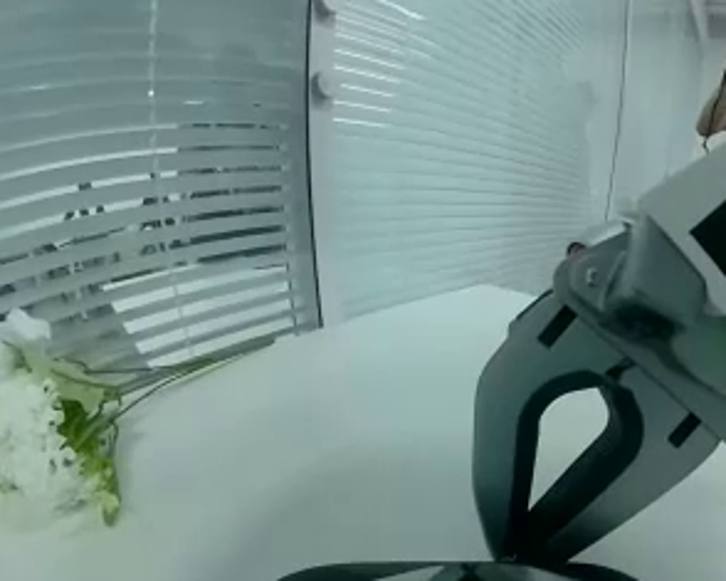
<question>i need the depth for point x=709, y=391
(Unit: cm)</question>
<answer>Point x=709, y=391 sits about 8.7 cm away.</answer>
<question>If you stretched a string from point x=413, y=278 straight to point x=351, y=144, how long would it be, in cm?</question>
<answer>Looks like 21.7 cm.</answer>
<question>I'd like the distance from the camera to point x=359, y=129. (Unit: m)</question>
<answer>Looks like 0.474 m.</answer>
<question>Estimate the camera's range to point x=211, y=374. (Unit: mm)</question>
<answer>I'd estimate 373 mm.</answer>
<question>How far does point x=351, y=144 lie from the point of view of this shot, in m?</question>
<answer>The depth is 0.472 m.</answer>
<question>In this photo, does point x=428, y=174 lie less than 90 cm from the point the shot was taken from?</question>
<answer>yes</answer>
